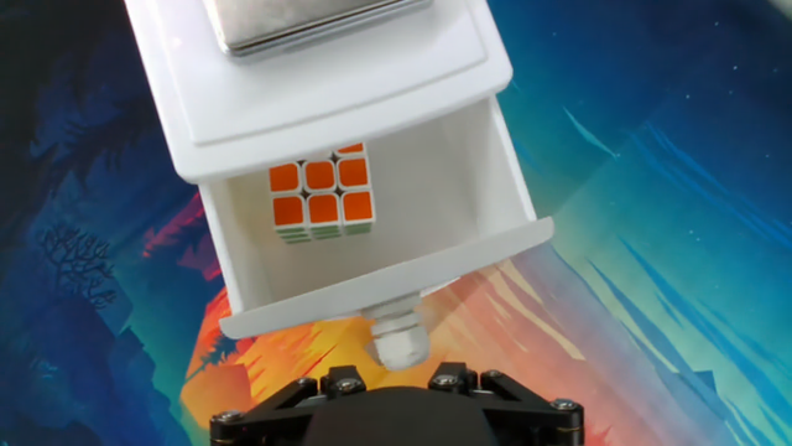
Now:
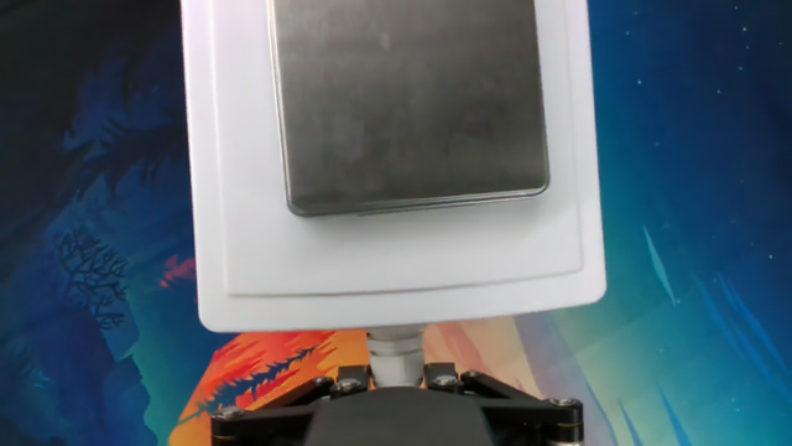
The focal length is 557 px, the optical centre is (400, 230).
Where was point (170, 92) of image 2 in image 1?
[117, 87]
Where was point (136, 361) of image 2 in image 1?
[135, 331]
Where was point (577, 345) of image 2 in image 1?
hidden
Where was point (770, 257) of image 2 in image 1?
[682, 106]
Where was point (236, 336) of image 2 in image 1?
[225, 286]
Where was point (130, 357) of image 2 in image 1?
[128, 329]
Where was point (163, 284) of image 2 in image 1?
[146, 254]
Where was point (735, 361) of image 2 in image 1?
[681, 202]
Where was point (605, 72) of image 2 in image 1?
out of view
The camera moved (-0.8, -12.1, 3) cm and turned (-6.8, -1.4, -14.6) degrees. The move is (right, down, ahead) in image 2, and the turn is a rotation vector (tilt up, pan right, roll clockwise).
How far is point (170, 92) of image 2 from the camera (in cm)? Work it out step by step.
In image 1: (117, 87)
Lens distortion: small
With the camera's turn undone = (117, 87) rotated by (6.8, 1.4, 14.6) degrees = (176, -52)
Parallax in y = -52 − 92 = -144 px
Pixels from centre = -52 − 230 = -282 px
Depth = (focal length × move down − pixels from centre × move ahead) / parallax = (557 × (-12.1) − (-282) × 3) / (-144) = (-6739.7 − (-846)) / (-144) = -5893.7 / (-144) = 40.9 cm
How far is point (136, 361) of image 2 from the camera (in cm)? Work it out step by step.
In image 1: (135, 331)
Lens distortion: small
With the camera's turn undone = (135, 331) rotated by (6.8, 1.4, 14.6) degrees = (145, 197)
Parallax in y = 197 − 361 = -164 px
Pixels from centre = 197 − 230 = -33 px
Depth = (focal length × move down − pixels from centre × move ahead) / parallax = (557 × (-12.1) − (-33) × 3) / (-164) = (-6739.7 − (-99)) / (-164) = -6640.7 / (-164) = 40.5 cm
